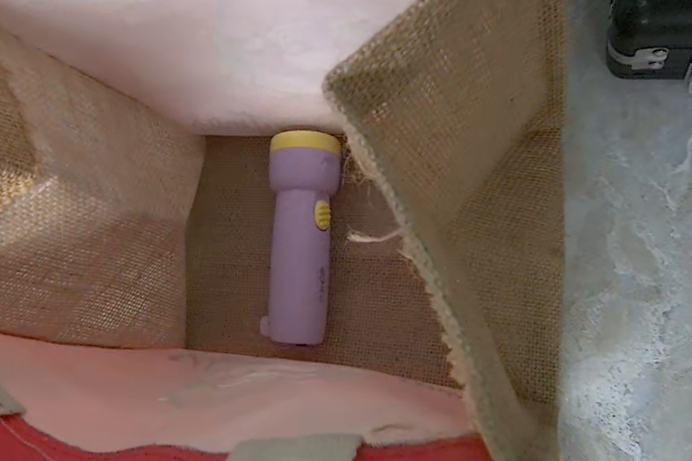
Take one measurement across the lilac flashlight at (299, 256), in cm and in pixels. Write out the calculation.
Physical size ≈ 12.5 cm
Edge pixels: (295, 344), (307, 130)
Size in pixels = √((307 - 295)² + (344 - 130)²) = 214 px
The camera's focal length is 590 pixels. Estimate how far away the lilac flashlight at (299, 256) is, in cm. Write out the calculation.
Depth = focal length · physical size / size in pixels = 590 · 12.5 / 214 = 34.5 cm
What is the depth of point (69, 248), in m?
0.274
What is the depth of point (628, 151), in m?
0.330
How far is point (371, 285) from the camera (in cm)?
36.4
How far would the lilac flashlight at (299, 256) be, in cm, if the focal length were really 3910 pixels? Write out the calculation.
Depth = focal length · physical size / size in pixels = 3910 · 12.5 / 214 = 228.4 cm
